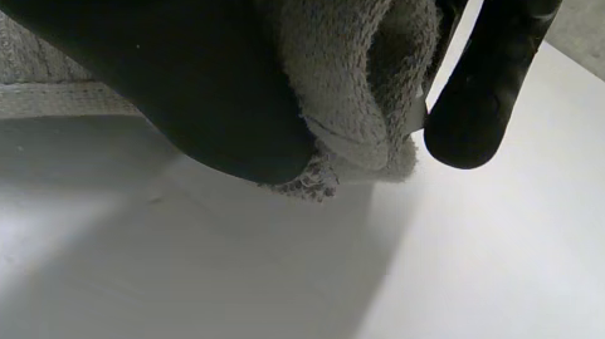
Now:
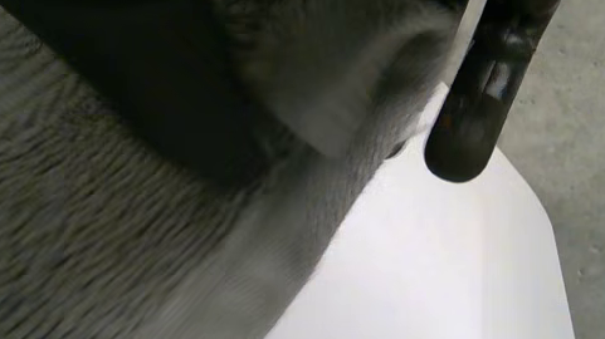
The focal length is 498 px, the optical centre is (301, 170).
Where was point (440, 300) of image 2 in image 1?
[603, 208]
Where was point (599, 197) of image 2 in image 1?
out of view
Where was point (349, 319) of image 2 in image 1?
[531, 214]
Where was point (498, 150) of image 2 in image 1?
out of view
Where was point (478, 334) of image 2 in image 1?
out of view
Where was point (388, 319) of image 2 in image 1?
[562, 216]
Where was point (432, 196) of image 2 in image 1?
[573, 135]
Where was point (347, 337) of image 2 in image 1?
[534, 224]
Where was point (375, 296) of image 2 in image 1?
[547, 201]
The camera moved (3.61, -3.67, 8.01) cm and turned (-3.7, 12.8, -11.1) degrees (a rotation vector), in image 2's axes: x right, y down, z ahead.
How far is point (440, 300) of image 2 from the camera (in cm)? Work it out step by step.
Match in image 1: (603, 208)
Lens distortion: small
Corrected for the turn = (603, 208) rotated by (3.7, -12.8, 11.1) degrees = (458, 215)
Shift in y = 215 - 300 = -85 px
Pixels from centre = 215 - 170 = 45 px
Depth = (focal length * move down - pixels from centre * move ahead) / shift = (498 * (-3.67) - 45 * 8.01) / (-85) = (-1827.66 - 360.45) / (-85) = -2188.11 / (-85) = 25.7 cm
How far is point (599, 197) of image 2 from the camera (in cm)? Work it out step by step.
Match in image 1: out of view, so can't triangulate
Depth ~ 55.6 cm
